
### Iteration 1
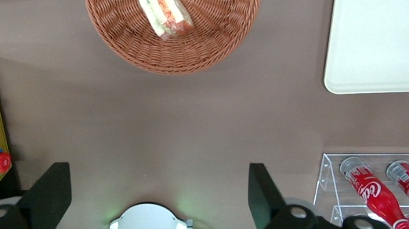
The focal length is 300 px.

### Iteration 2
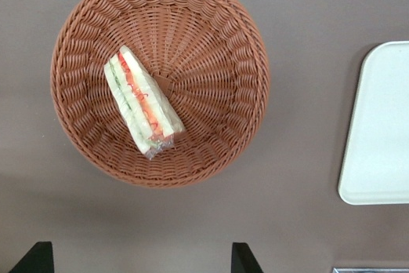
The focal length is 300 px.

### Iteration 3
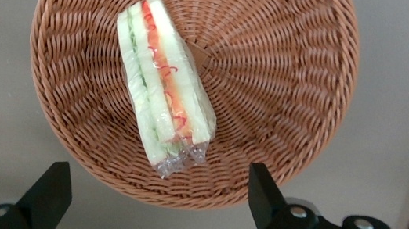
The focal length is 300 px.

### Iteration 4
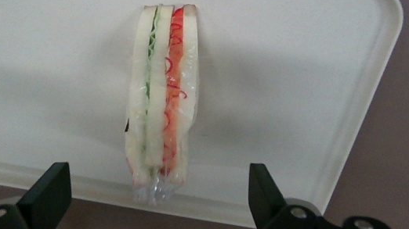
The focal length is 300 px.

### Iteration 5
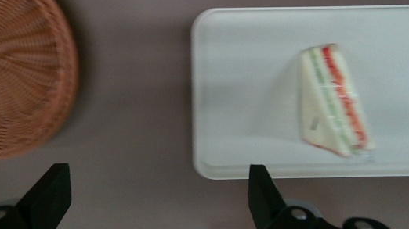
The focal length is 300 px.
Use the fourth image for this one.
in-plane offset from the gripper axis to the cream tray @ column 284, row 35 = Right: 10.3 centimeters / up: 6.5 centimeters
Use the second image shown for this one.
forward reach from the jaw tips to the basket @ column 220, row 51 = 28.7 centimeters
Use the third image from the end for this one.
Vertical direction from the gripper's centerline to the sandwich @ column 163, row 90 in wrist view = Up
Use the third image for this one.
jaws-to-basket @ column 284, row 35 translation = Right: 11.2 centimeters / up: 6.3 centimeters / forward: 14.9 centimeters
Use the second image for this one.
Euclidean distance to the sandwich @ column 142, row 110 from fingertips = 22.9 centimeters
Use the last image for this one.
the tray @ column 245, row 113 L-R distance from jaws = Right: 10.4 centimeters
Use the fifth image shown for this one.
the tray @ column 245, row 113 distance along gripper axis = 28.1 centimeters
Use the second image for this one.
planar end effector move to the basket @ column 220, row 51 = Right: 8.8 centimeters / up: 14.3 centimeters
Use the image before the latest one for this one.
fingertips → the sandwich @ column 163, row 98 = 6.1 centimeters
